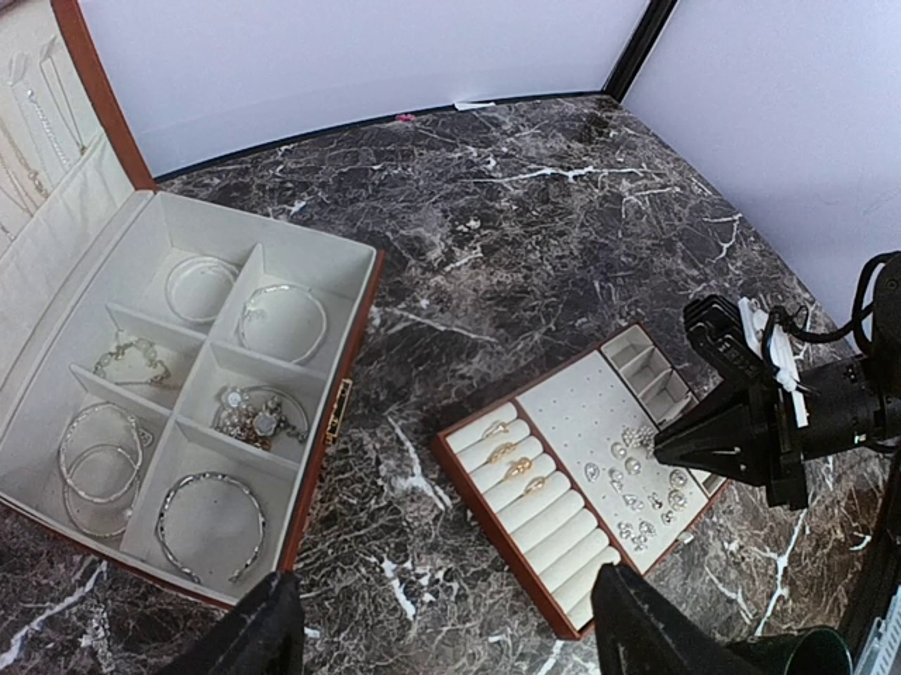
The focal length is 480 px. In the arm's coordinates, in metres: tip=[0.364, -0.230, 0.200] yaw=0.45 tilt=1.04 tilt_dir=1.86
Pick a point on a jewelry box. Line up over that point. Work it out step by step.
Jewelry box: pixel (555, 470)
Going straight down, the gripper lands at: (362, 616)
Offset right in the picture ≈ 0.117 m
Offset up in the picture ≈ 0.092 m
Picture right, in the arm's axes = (cos(yaw), sin(yaw)) = (cos(0.45), sin(0.45)) = (0.900, 0.435)
Picture up, in the arm's axes = (-sin(yaw), cos(yaw)) = (-0.435, 0.900)
Move = offset right · picture right + offset up · picture up = 0.117 · (0.900, 0.435) + 0.092 · (-0.435, 0.900) = (0.065, 0.134) m
New position = tip + move = (0.364, -0.230) + (0.065, 0.134) = (0.429, -0.096) m
Distance to move = √(0.065² + 0.134²) = 0.149 m
Lined up before the move (within 0.02 m)? 0.149 ≥ 0.02, so no
